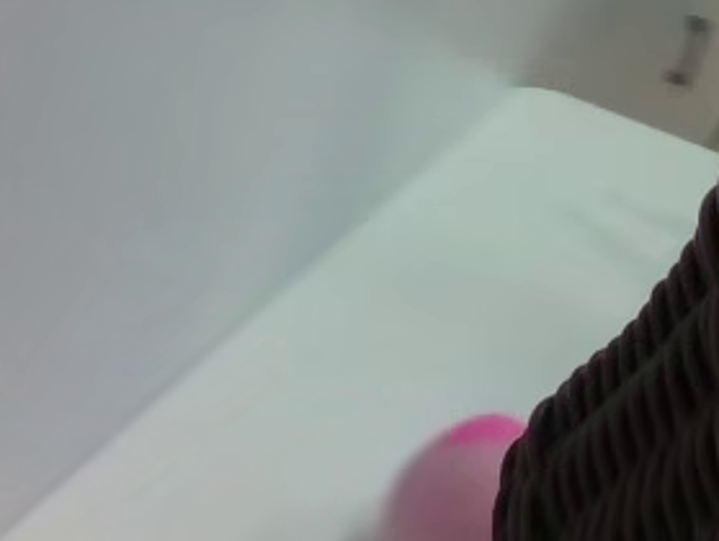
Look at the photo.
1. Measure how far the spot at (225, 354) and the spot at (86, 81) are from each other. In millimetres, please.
212 mm
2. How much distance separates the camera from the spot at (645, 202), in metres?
0.833 m
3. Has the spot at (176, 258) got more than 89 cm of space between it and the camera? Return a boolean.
false
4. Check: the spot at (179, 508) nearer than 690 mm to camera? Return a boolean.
true
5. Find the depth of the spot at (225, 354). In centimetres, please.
63.1 cm
